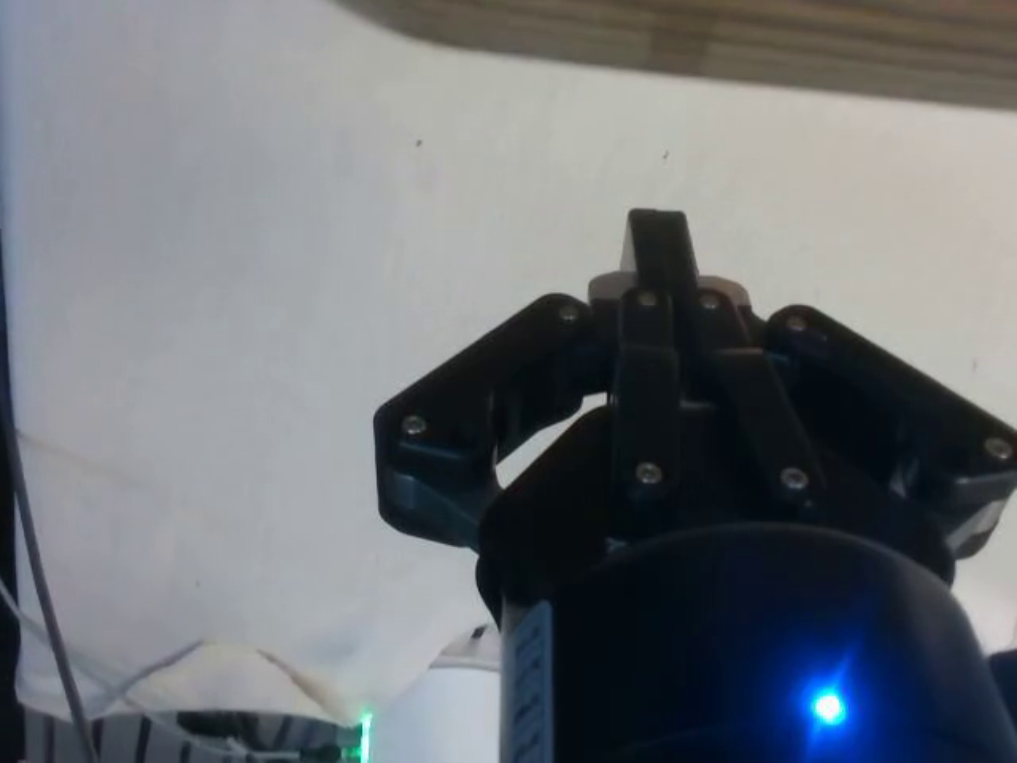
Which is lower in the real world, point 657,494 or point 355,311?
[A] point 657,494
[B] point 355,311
[B]
